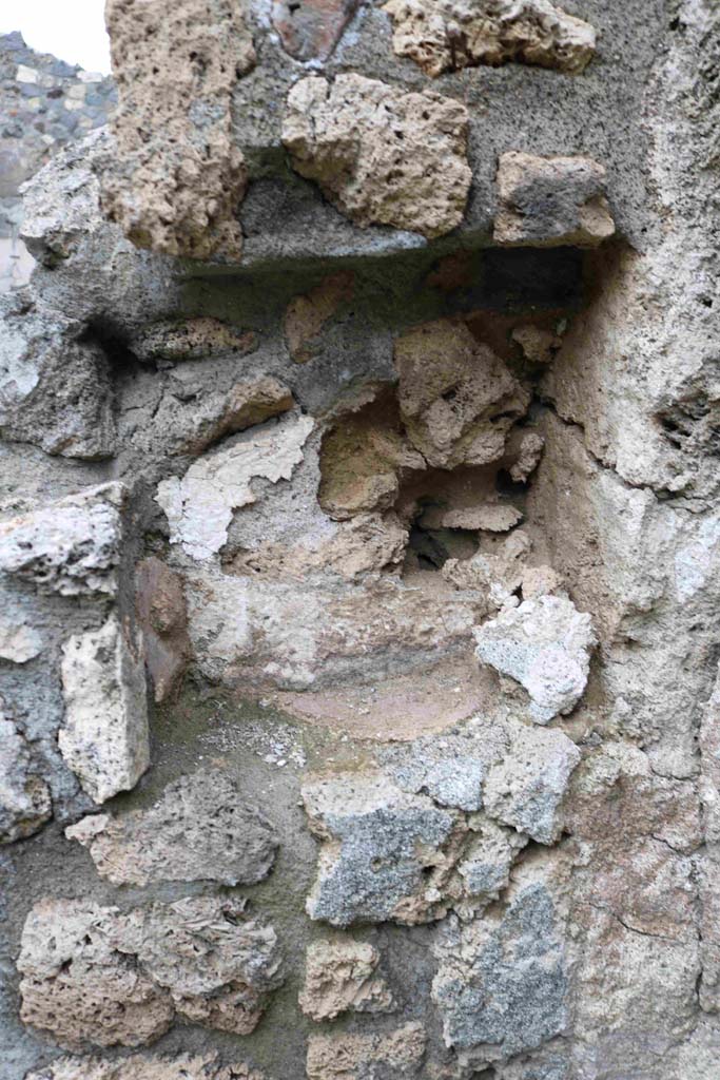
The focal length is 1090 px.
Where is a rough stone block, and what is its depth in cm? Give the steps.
Location: (182, 836)
Edges: (71, 839), (273, 829)
Apparent size = sqrt((273 - 71)^2 + (839 - 829)^2) = 202 px
True size ≈ 14.5 cm
Distance from the camera = focal length * true size / apparent size = 1090 * 14.5 / 202 = 78.2 cm
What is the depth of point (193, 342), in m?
0.823
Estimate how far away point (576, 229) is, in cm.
76.7
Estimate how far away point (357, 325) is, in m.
0.841
